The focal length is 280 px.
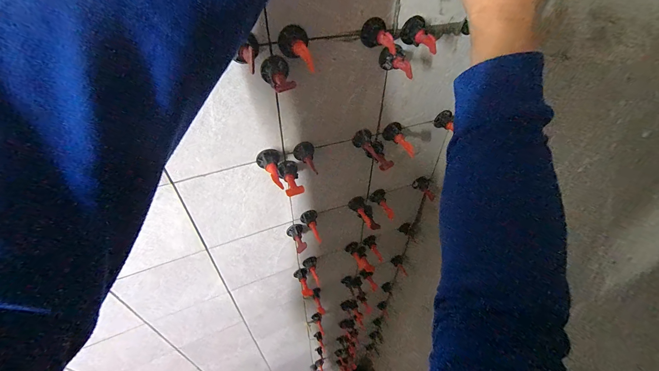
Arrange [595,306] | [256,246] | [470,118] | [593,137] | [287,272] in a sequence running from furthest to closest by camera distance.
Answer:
[287,272] > [256,246] > [595,306] > [593,137] > [470,118]

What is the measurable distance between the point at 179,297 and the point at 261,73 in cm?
43.8

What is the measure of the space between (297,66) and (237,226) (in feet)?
0.889

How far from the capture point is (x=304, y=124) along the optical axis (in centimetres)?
38.5

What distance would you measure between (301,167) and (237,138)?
112mm

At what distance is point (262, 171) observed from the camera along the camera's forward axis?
410 mm

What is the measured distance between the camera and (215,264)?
0.498m

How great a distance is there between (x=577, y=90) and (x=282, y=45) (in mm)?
341

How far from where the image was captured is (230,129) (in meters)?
0.346

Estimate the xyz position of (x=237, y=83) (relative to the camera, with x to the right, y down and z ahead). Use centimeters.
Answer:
(-10.4, -11.4, 31.1)

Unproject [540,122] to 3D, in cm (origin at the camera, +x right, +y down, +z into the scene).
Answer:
(17.5, -5.2, 23.1)

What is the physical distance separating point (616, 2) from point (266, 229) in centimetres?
52.3

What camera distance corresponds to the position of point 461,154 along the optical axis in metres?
0.269

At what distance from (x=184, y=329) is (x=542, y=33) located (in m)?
0.785

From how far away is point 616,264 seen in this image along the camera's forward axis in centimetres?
33.5

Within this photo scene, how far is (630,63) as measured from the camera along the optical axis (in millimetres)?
275

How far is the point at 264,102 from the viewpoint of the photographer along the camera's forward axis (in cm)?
34.1

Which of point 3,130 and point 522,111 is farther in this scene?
point 522,111

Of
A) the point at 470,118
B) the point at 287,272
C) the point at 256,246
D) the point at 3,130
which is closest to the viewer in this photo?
the point at 3,130

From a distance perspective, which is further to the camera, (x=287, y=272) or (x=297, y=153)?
(x=287, y=272)

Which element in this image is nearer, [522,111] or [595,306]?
[522,111]

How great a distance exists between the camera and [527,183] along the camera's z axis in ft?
0.794

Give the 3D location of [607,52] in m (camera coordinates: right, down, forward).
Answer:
(0.287, -0.138, 0.286)
